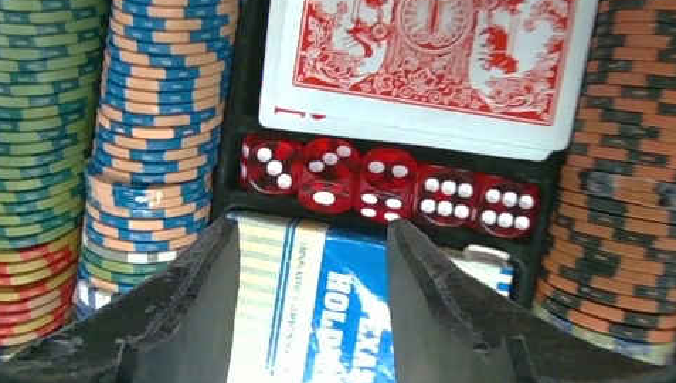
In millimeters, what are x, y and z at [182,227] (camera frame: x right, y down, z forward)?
(-47, 11, 185)

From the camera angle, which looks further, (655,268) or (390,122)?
(390,122)

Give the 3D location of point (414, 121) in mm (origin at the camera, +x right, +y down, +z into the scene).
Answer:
(22, -21, 180)

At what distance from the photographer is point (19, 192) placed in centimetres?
18.5

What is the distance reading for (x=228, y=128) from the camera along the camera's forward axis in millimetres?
191

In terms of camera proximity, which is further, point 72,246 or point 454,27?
point 72,246

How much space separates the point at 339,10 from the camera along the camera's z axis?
176 millimetres

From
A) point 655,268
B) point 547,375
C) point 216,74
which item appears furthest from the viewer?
point 216,74

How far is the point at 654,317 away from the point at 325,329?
0.303ft

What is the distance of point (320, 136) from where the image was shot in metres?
0.19

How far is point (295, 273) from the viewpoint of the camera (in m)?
0.19

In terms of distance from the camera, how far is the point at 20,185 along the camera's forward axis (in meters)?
0.18

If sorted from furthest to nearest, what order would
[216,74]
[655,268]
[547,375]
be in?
[216,74]
[655,268]
[547,375]

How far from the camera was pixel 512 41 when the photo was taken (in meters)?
0.17

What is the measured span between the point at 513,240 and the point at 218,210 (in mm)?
92

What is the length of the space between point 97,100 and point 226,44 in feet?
0.16

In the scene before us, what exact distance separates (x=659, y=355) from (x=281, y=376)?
0.11m

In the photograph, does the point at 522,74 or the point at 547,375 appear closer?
the point at 547,375

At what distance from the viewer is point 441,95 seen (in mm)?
177

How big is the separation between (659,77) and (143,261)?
150mm

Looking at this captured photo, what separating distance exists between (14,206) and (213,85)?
72 mm

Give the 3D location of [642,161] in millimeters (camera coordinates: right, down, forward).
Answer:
(78, -8, 158)

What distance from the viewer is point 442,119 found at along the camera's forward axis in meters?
0.18
